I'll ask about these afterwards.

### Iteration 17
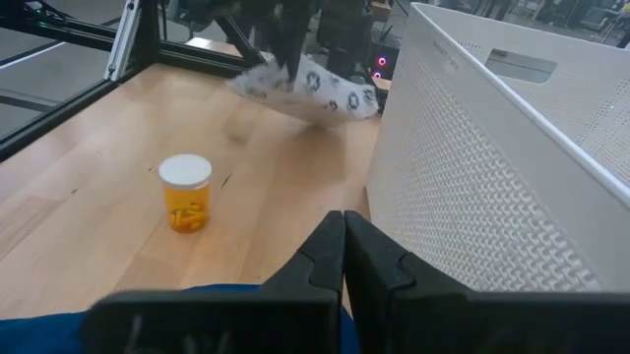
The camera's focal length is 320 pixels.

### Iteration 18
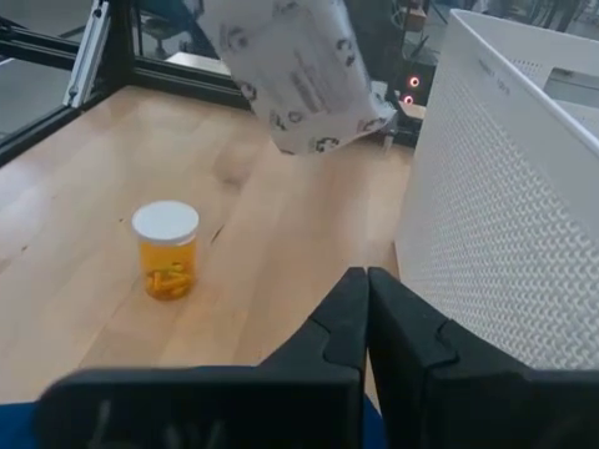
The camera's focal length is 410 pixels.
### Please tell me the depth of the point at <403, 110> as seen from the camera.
About 24.0 inches

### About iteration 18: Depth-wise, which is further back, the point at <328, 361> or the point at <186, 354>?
The point at <186, 354>

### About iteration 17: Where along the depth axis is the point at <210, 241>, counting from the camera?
About 12.3 inches

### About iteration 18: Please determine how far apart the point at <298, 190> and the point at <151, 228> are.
About 8.5 inches

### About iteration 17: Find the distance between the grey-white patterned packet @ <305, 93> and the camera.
About 15.0 inches

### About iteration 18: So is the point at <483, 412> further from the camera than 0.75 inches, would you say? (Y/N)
Y

